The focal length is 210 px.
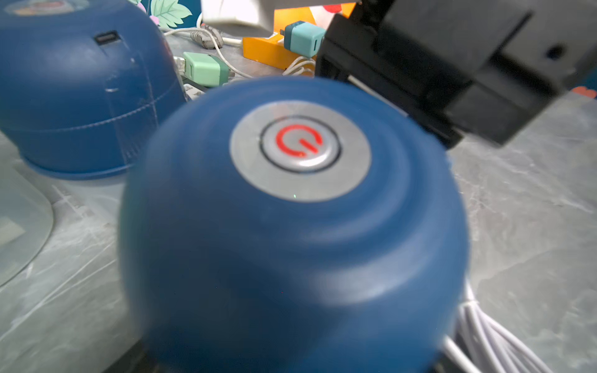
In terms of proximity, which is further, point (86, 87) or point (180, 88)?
point (180, 88)

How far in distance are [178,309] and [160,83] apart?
99 millimetres

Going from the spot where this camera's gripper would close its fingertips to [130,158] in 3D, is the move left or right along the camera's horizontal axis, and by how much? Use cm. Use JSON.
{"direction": "left", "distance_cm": 7.9}

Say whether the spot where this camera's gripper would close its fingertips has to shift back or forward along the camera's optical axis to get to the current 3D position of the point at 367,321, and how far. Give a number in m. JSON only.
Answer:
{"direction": "back", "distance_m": 0.042}

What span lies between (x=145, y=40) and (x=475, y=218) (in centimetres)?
25.5

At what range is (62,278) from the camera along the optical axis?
0.13 meters

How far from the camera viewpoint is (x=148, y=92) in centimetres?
9.8

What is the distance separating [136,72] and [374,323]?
0.415 feet

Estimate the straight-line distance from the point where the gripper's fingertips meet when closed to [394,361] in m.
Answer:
0.05

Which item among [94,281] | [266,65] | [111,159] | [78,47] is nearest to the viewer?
[78,47]

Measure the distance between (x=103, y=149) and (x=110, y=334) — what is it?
0.308 feet

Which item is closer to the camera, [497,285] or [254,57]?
[497,285]

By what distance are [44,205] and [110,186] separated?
0.10 m

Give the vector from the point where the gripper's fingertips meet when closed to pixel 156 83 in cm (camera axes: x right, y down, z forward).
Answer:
(-6.4, -9.8, 0.6)

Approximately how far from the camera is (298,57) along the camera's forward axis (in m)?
0.31

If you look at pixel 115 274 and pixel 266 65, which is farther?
pixel 266 65

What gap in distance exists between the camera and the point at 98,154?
0.320 feet

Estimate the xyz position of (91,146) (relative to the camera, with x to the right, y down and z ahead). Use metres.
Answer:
(-0.089, -0.018, 0.094)

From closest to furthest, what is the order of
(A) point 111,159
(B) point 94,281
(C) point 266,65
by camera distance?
(A) point 111,159, (B) point 94,281, (C) point 266,65

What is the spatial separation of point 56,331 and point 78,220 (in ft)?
0.23

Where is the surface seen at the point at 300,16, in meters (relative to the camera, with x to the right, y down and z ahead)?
(0.020, -0.276, 0.358)

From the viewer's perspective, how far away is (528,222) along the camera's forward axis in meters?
0.18

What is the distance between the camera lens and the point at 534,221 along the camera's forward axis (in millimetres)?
179

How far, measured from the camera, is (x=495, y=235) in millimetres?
168

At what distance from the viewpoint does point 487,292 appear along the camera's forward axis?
5.49 inches

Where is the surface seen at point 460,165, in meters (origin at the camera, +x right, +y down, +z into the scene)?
(0.180, -0.022, 0.217)

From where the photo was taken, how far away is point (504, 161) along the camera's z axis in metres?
0.23
